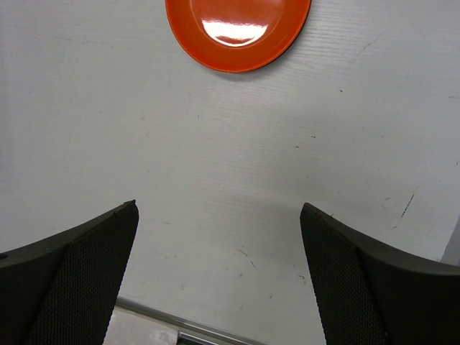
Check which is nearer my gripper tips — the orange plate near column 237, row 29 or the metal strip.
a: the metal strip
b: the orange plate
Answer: b
